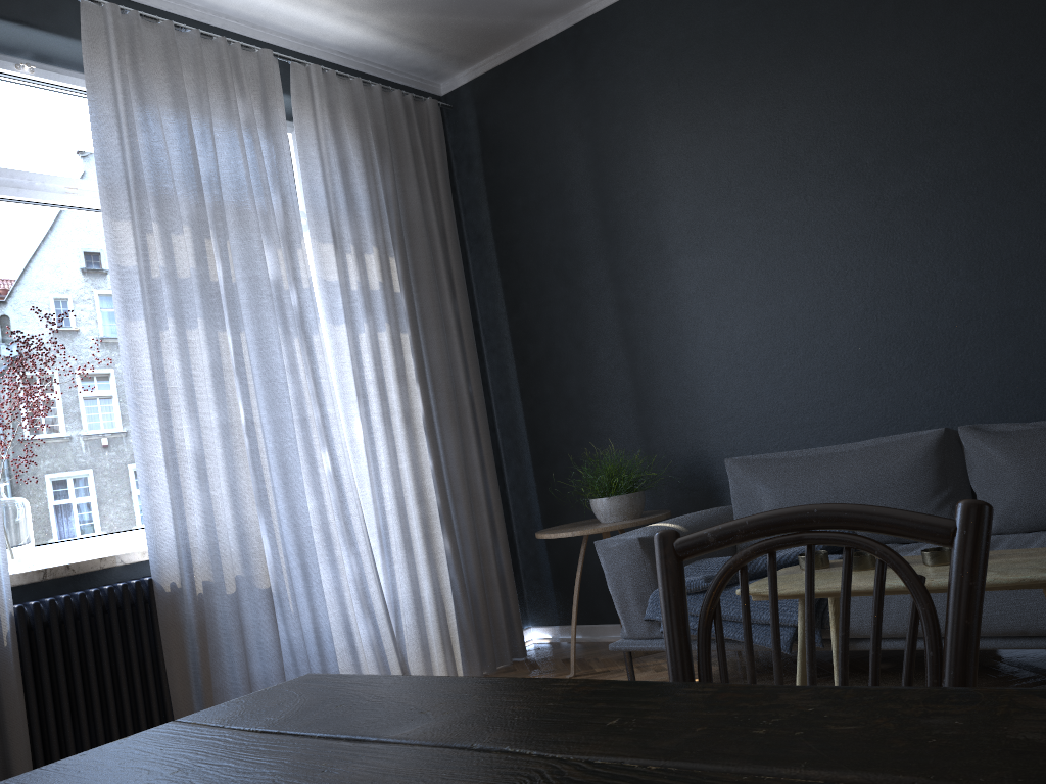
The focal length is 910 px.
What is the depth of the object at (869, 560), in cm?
205.6
